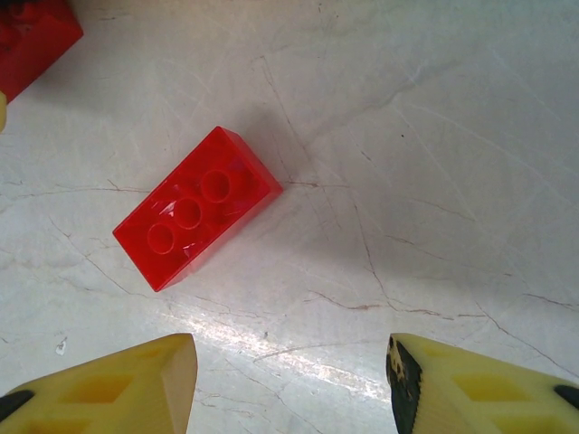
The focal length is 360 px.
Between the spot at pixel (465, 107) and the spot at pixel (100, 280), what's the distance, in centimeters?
Just about 18.1 cm.

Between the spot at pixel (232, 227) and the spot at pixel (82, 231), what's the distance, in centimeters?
Just about 9.2 cm.

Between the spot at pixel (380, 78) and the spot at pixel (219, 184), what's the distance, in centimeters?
Just about 7.5 cm.

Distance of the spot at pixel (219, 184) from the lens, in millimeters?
Approximately 135 mm.

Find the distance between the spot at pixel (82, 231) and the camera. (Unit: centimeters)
Somewhere near 17.8 cm.

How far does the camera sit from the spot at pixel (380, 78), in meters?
The camera is 0.137 m from the spot at pixel (380, 78).

